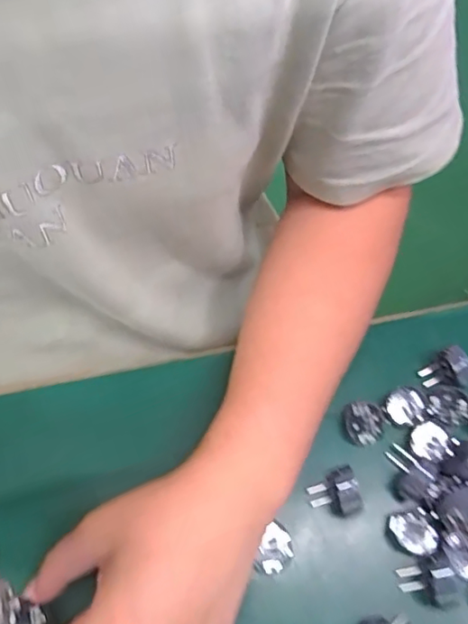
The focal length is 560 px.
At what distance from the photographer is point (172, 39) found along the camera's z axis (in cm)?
22.2

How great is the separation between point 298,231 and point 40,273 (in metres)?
0.167

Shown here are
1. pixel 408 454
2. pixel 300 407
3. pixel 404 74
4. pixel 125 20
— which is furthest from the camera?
pixel 408 454

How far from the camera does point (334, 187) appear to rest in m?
0.352

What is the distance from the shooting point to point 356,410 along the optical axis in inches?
15.07

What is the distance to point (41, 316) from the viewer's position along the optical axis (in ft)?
1.133

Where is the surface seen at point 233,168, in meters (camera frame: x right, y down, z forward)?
(0.000, -0.079, 0.304)

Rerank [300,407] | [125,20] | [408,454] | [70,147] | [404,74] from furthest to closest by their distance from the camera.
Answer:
[408,454] > [300,407] > [404,74] > [70,147] > [125,20]

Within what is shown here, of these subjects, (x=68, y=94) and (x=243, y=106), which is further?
(x=243, y=106)

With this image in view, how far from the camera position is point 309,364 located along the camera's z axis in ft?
1.121

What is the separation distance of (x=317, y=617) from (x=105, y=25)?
0.333 metres

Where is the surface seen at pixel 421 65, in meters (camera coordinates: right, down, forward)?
(0.103, -0.135, 0.293)

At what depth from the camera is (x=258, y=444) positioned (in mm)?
317

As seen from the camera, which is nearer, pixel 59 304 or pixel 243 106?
pixel 243 106

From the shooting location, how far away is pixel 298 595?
346mm

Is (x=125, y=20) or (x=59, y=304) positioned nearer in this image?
(x=125, y=20)

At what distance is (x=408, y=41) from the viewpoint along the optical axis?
0.272 metres

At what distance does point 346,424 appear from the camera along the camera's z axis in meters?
0.378

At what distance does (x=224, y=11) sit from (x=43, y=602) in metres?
0.322

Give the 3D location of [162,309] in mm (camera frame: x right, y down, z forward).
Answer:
(-47, -2, 378)

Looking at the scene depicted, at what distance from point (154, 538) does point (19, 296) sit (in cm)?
15.1

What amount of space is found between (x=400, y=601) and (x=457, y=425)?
0.114 metres

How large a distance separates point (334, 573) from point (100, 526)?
14.6 cm
